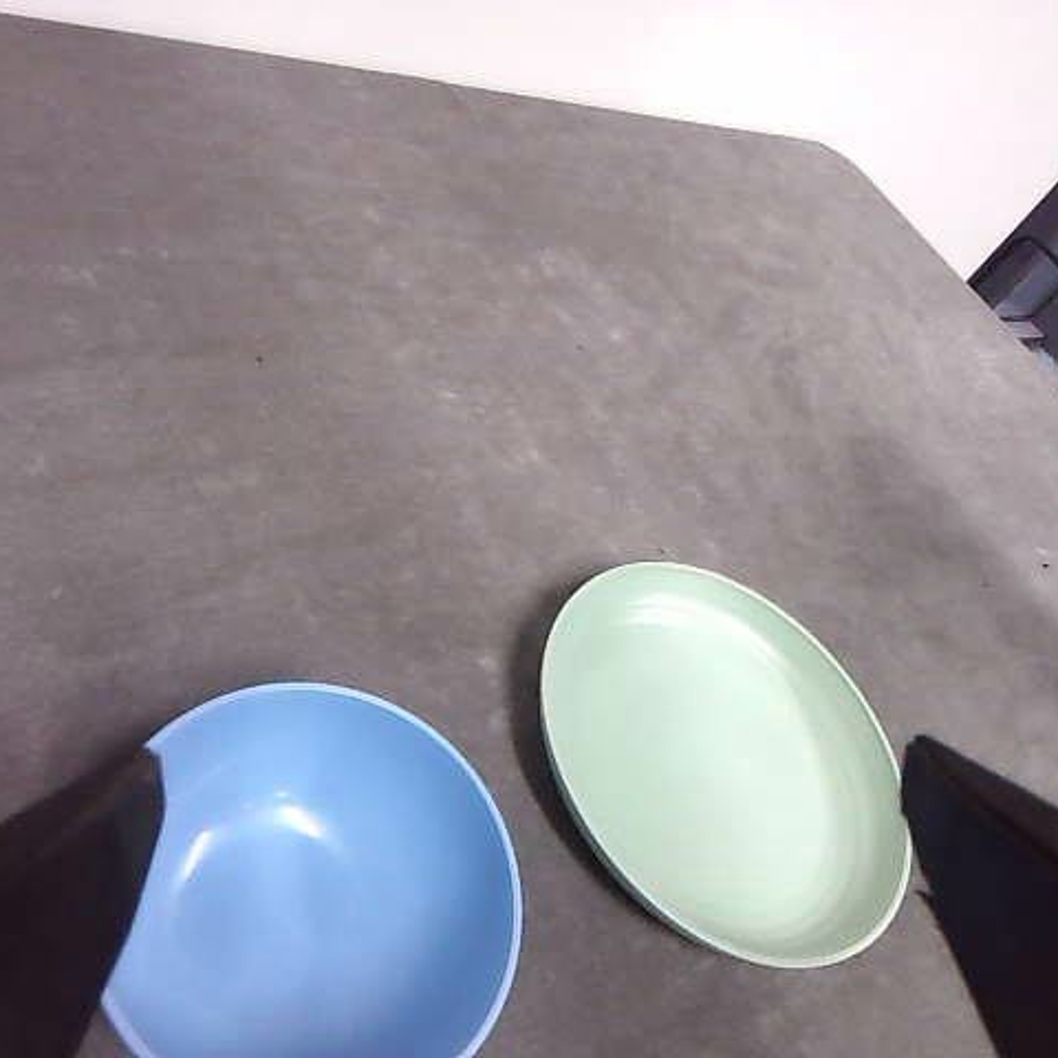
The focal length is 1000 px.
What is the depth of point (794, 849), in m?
0.47
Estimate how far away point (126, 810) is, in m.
0.11
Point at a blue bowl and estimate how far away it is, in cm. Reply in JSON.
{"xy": [331, 902], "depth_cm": 35.6}
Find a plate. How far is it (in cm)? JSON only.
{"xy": [724, 761], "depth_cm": 48.1}
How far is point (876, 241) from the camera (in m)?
1.02
